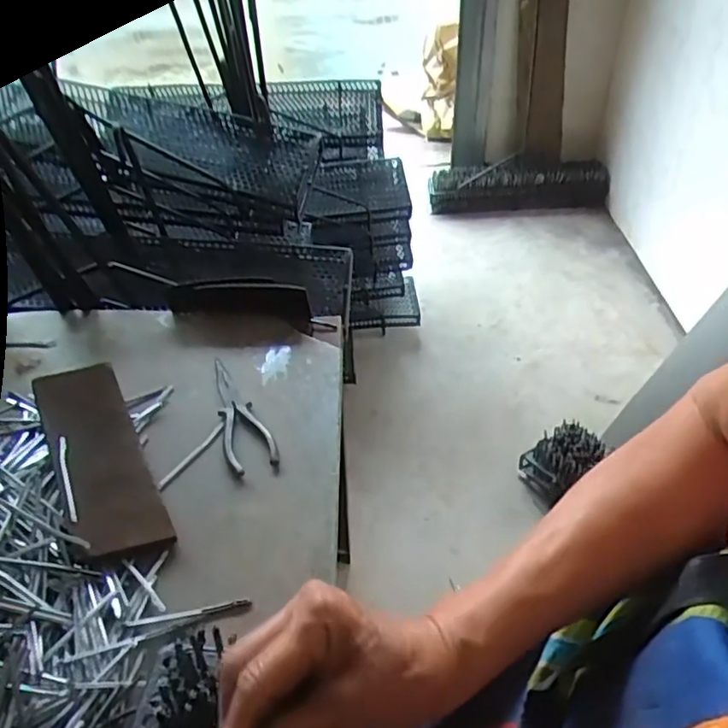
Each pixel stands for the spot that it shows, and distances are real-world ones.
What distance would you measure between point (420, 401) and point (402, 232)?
38.7 cm

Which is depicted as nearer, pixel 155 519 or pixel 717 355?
pixel 155 519

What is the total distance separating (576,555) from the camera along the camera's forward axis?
1.074 ft

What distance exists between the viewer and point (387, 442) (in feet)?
4.176

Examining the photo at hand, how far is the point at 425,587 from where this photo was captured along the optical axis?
103.8 centimetres

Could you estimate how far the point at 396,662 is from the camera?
29.3 cm

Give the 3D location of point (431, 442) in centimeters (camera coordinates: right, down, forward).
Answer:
(14.1, 16.5, 129.0)

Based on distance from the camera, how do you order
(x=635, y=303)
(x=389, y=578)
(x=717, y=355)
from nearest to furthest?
(x=389, y=578)
(x=717, y=355)
(x=635, y=303)

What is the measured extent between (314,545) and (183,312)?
0.414 meters

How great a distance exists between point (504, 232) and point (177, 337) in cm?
143.9

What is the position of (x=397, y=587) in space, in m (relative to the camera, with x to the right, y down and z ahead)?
(0.057, 0.375, 1.028)

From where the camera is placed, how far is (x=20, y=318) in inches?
33.02

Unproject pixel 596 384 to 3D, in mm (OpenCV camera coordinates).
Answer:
(536, 48, 1411)

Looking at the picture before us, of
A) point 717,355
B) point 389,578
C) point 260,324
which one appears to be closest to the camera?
point 260,324

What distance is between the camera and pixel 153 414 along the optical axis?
2.220ft

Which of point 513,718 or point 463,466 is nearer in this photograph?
point 513,718

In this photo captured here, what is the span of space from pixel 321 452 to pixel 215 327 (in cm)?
27.2

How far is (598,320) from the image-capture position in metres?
1.578

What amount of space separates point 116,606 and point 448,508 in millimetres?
765

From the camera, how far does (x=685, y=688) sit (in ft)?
0.867

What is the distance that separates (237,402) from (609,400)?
38.69 inches

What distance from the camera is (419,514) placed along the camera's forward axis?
115.3 cm

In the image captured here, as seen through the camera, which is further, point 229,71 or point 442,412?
point 442,412
